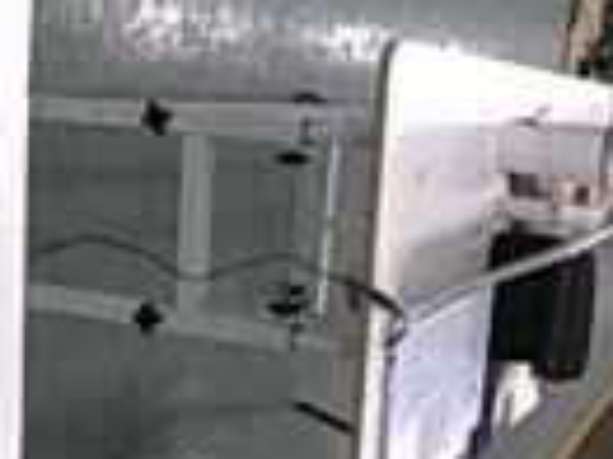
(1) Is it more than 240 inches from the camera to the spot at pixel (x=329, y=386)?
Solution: no
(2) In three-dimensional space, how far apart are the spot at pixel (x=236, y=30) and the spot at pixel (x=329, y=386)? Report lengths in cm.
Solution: 106.1 centimeters
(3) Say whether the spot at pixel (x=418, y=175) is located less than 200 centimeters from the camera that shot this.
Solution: yes
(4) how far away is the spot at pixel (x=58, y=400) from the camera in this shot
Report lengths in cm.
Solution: 181.8 centimeters
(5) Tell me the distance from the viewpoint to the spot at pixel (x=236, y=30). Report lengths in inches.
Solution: 85.5 inches
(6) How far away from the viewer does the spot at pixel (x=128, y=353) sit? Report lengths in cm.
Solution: 197.0 centimeters
